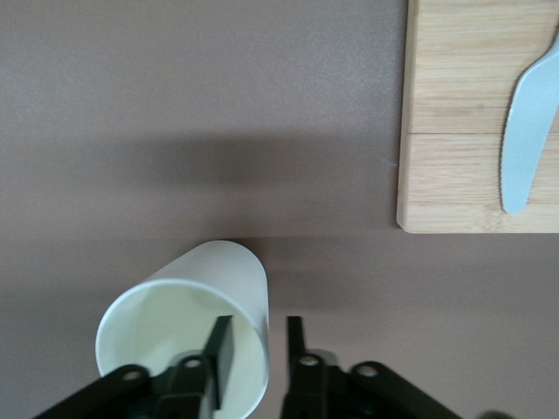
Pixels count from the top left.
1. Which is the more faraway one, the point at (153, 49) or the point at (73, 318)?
point at (73, 318)
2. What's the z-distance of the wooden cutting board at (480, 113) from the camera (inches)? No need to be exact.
7
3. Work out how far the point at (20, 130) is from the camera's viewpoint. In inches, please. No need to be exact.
8
